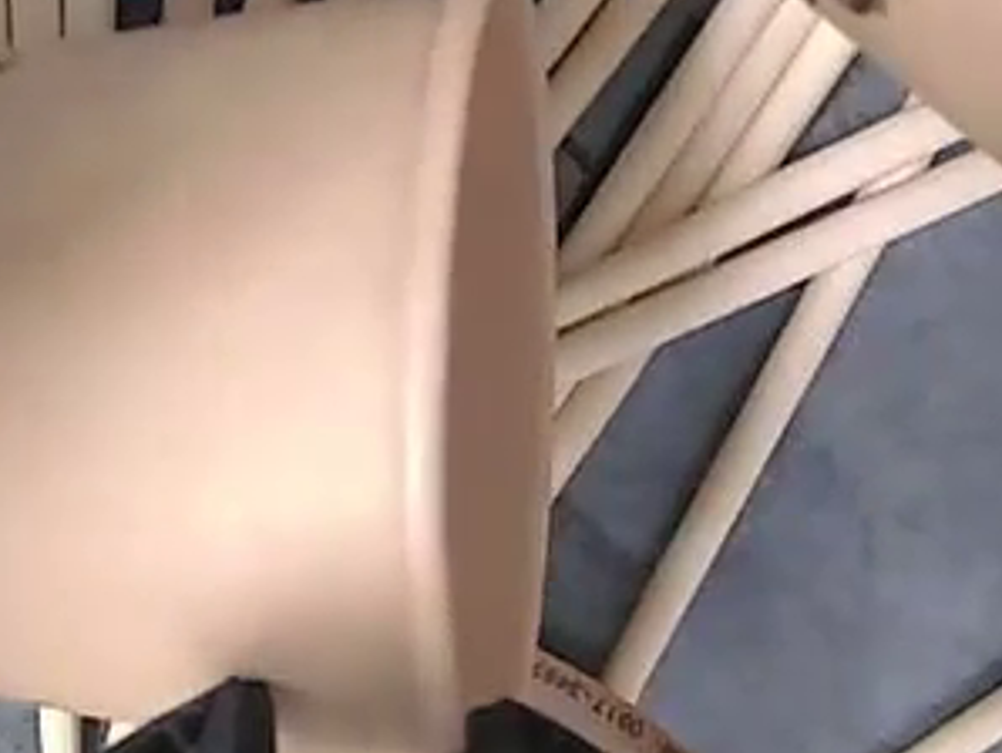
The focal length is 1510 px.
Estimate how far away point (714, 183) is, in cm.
17.3
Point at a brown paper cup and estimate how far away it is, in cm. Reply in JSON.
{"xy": [95, 378], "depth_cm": 12.1}
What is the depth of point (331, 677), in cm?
12.6
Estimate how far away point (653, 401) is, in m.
0.187
